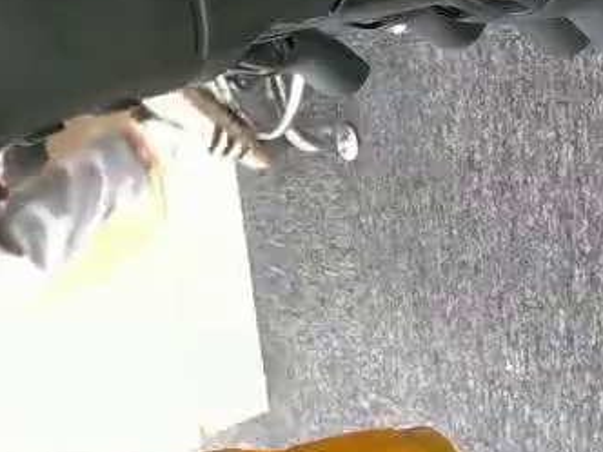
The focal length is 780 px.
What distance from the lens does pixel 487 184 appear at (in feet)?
2.820

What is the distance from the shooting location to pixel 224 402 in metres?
1.506

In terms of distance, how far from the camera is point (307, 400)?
133.8 cm

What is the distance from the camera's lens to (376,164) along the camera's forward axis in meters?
1.029

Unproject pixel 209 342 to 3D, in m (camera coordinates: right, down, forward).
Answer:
(-0.156, 0.209, 1.454)

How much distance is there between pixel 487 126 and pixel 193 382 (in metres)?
0.835

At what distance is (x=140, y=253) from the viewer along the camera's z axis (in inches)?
53.18

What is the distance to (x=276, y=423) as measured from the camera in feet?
4.789

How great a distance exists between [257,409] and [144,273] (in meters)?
0.364

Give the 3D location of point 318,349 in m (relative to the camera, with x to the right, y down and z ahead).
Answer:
(0.032, 0.199, 1.270)

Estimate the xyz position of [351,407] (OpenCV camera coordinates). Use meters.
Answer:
(0.081, 0.283, 1.215)

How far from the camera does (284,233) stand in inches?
50.72

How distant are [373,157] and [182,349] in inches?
23.08

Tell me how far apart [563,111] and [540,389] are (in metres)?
0.323

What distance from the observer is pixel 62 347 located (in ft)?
4.322

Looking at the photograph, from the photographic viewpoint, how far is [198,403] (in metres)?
1.478
